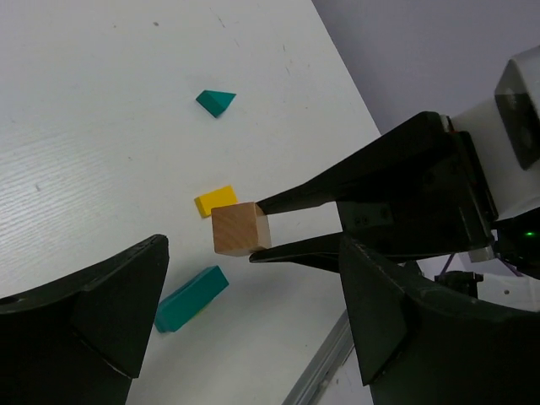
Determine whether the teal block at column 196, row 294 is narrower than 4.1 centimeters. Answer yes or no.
yes
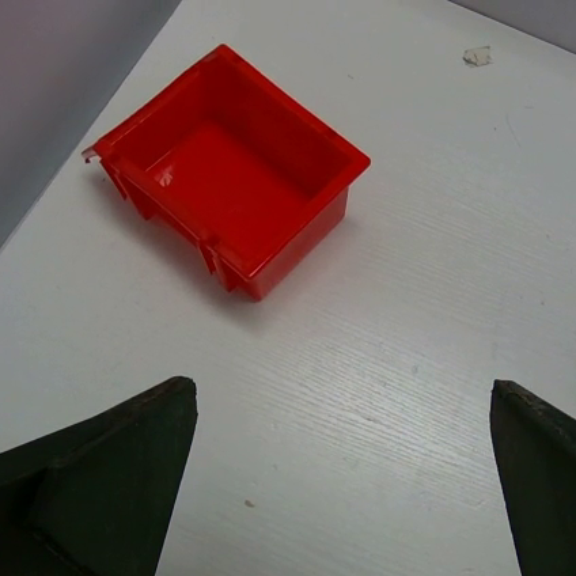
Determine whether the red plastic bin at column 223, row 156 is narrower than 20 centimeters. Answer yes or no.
yes
